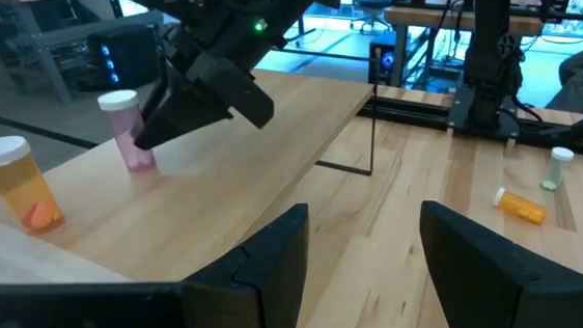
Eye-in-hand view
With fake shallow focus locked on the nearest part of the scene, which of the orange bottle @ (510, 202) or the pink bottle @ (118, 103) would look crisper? The pink bottle.
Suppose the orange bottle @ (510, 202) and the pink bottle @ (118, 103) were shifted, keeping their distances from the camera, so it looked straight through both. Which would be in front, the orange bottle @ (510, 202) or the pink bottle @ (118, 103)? The pink bottle.
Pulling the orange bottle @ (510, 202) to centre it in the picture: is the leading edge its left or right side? Left.
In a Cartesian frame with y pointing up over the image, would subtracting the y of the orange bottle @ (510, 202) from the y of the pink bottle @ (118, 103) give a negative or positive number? Positive.
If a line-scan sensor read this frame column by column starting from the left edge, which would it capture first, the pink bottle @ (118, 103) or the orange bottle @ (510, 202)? The pink bottle.
